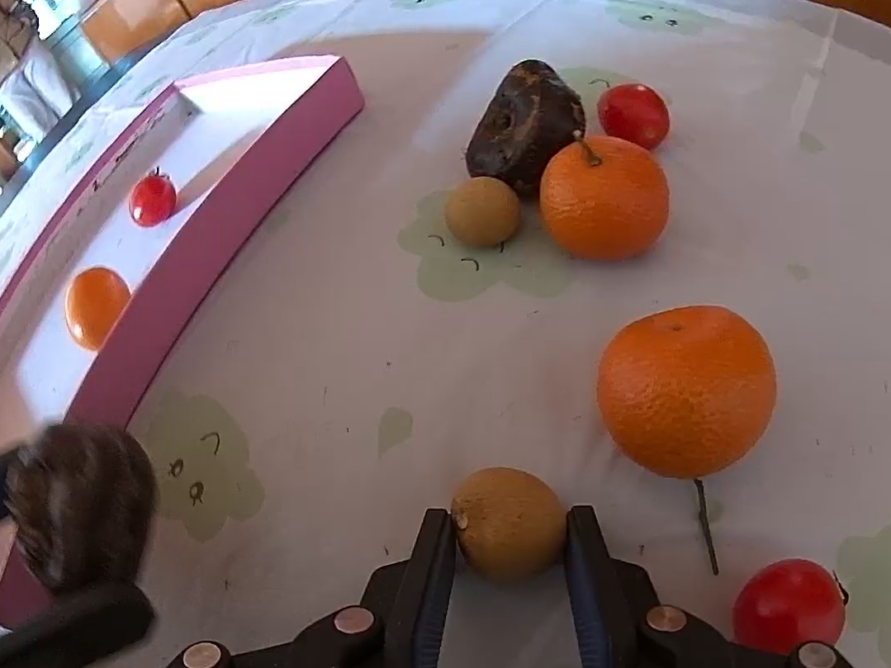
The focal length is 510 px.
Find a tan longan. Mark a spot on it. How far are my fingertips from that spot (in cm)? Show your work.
Where the fingertips would meet: pixel (512, 527), depth ≈ 12.9 cm
Tan longan: pixel (505, 528), depth ≈ 10.7 cm
Ahead = object depth − fingertip depth = 10.7 − 12.9 = -2.2 cm
Right of the fingertips ≈ -0.2 cm
Down from the fingertips ≈ -0.6 cm
Straight-line distance = √(ahead² + right² + down²) = √((-2.2)² + (-0.2)² + (-0.6)²) = 2.3 cm
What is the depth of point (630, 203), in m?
0.13
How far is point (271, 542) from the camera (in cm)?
13.5
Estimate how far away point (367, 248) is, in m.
0.18
